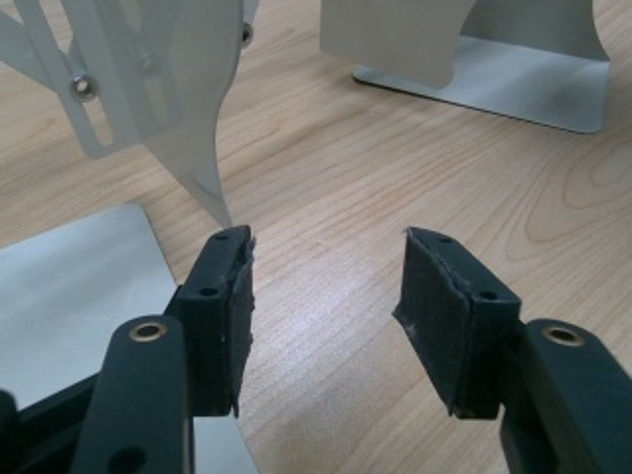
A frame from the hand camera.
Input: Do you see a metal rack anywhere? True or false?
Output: True.
